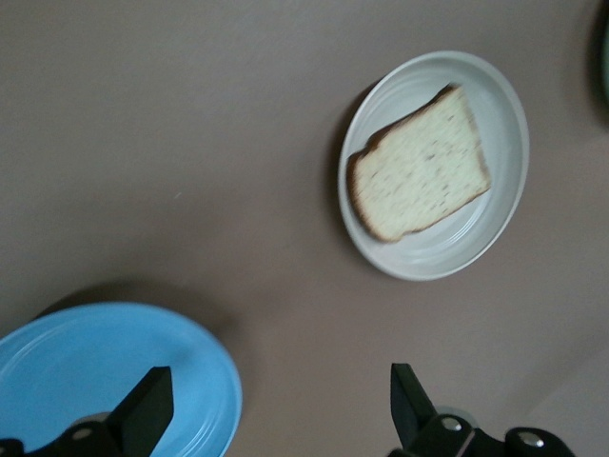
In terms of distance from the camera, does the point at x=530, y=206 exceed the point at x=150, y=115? Yes.
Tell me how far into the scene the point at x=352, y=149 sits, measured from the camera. 31.0 cm.
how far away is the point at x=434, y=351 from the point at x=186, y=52 37.6 cm.
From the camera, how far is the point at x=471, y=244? 36.9 cm.
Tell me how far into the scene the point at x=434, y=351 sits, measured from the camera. 40.8 cm.
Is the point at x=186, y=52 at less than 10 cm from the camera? No.
